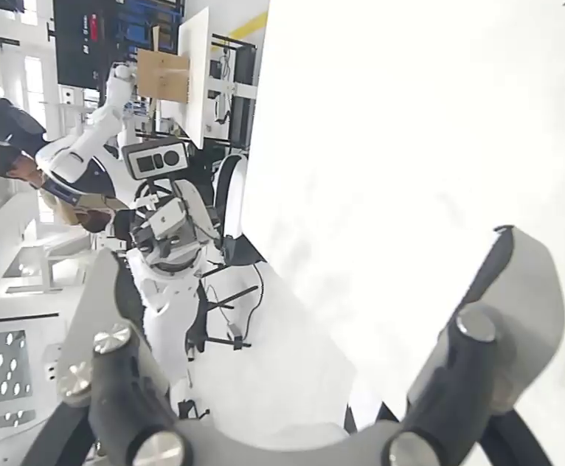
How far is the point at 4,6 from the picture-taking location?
4520mm

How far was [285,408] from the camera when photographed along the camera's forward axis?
2212mm

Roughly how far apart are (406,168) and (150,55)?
1.772 m

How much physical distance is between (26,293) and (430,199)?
623.6cm

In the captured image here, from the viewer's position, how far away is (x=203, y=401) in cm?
442.7

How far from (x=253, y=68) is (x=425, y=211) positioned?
8.237ft

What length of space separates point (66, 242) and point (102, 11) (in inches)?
133.36

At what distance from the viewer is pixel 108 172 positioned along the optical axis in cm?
176.8

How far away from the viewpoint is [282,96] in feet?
1.899

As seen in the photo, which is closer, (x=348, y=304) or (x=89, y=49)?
(x=348, y=304)

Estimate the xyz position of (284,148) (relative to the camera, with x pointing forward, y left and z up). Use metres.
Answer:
(0.570, -0.010, 0.145)

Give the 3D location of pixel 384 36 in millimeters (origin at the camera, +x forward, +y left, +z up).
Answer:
(347, -112, 209)

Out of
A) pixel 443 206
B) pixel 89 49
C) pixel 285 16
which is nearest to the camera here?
pixel 443 206

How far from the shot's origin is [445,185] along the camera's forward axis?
0.923ft

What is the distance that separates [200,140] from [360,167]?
129.3 centimetres

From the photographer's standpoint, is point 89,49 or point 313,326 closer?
point 313,326

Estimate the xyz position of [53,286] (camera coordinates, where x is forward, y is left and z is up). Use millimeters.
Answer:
(5150, 3426, -806)

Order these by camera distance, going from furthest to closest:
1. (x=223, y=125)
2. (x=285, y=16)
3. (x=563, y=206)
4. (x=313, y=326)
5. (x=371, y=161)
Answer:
(x=223, y=125)
(x=313, y=326)
(x=285, y=16)
(x=371, y=161)
(x=563, y=206)

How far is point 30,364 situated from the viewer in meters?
4.947

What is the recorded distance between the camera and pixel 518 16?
22.6cm

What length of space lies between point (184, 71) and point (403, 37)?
5.598ft

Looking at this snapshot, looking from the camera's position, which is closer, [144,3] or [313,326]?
[313,326]

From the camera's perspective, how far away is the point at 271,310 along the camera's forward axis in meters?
2.403
